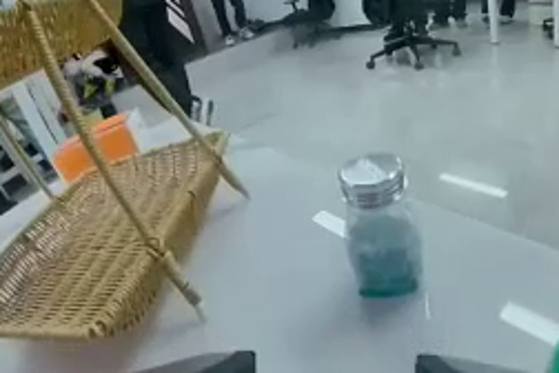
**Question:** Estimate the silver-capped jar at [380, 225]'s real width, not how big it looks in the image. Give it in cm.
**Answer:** Roughly 3.4 centimeters.

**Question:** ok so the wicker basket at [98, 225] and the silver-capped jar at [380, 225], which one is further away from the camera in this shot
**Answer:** The wicker basket.

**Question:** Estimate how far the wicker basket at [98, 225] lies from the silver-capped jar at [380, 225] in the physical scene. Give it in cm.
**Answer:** Roughly 31.1 centimeters.

